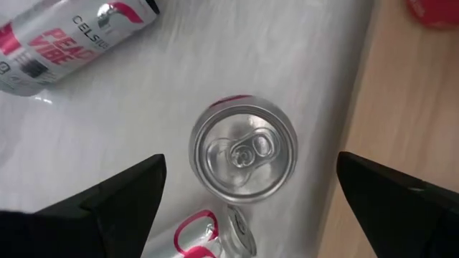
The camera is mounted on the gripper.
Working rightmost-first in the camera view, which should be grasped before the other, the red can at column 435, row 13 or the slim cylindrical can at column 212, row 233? the red can
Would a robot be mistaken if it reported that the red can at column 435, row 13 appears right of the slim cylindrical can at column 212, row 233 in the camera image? no
